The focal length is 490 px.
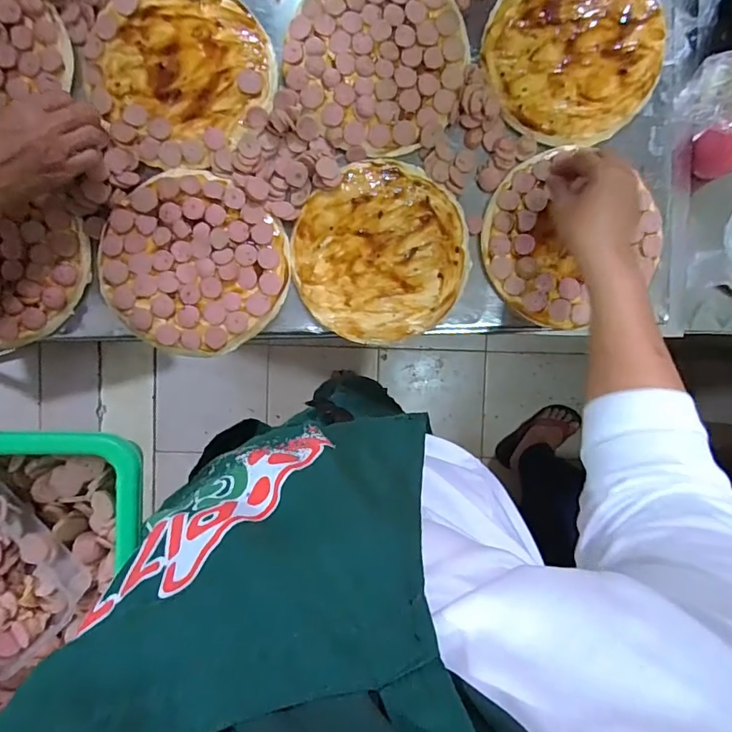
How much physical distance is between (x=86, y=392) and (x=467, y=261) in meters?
1.22

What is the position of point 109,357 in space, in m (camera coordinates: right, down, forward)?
(-0.711, -0.025, 1.347)

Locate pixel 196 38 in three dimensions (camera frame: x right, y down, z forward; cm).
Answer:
(-18.6, -36.0, 53.5)

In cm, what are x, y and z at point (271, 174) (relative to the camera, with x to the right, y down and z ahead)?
(-10.5, -21.4, 54.6)

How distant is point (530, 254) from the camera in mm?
545

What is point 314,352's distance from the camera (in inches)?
54.18

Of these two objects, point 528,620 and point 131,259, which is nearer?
point 528,620

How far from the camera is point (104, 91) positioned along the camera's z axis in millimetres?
533

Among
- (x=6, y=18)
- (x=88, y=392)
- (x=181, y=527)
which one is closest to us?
(x=181, y=527)

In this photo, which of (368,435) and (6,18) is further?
(6,18)

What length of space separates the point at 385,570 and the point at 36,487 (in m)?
0.35

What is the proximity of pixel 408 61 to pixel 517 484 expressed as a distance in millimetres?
1118

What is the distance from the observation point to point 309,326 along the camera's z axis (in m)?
0.57

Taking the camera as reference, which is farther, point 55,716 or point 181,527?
point 181,527

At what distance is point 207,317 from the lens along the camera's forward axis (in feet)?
1.74

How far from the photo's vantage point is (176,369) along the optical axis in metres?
1.37

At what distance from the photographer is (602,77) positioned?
1.790 feet

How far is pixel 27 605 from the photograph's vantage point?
41.0cm

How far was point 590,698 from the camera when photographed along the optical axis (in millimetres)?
156

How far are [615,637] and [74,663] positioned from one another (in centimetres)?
22.6

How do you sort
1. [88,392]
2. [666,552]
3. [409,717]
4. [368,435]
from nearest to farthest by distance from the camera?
1. [409,717]
2. [666,552]
3. [368,435]
4. [88,392]

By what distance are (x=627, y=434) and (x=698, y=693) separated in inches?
10.95

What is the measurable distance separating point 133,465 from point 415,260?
351mm
